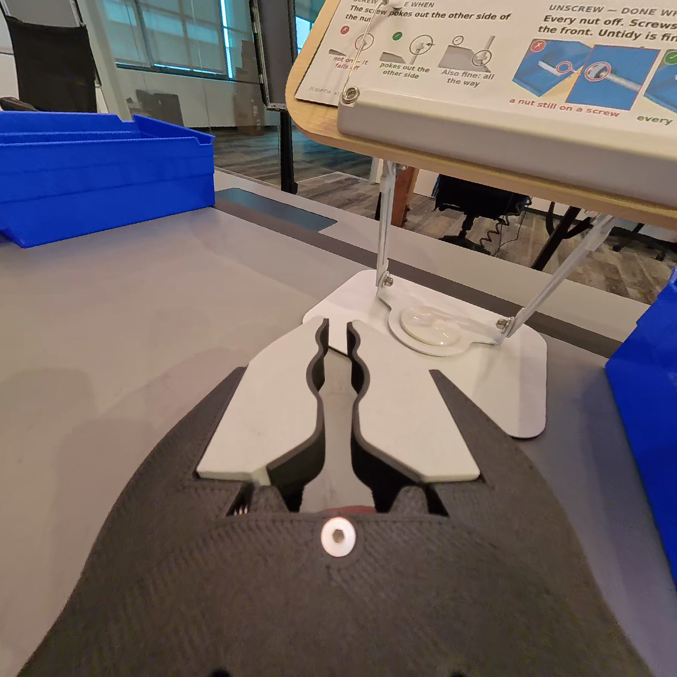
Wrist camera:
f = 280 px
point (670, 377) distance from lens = 7.9 inches
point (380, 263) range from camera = 11.7 inches
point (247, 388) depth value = 3.4 inches
